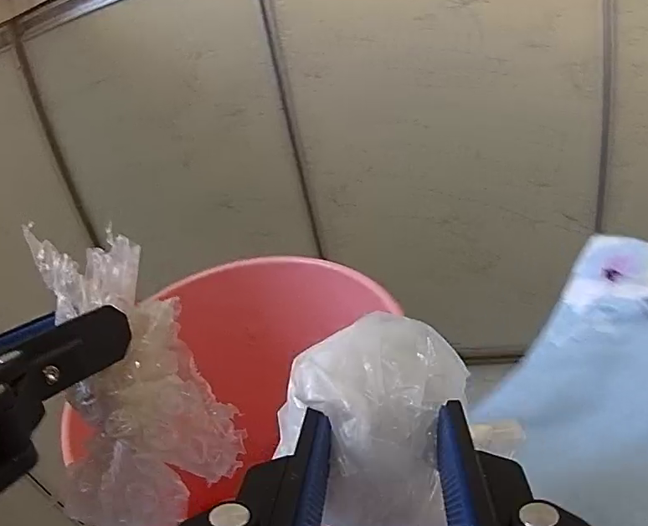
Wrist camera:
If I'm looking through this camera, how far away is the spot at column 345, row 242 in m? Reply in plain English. The spot at column 345, row 242 sits about 0.735 m away.
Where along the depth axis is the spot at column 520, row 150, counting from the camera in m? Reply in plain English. 0.603 m.
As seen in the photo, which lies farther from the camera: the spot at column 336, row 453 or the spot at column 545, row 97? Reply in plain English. I'd go with the spot at column 545, row 97.
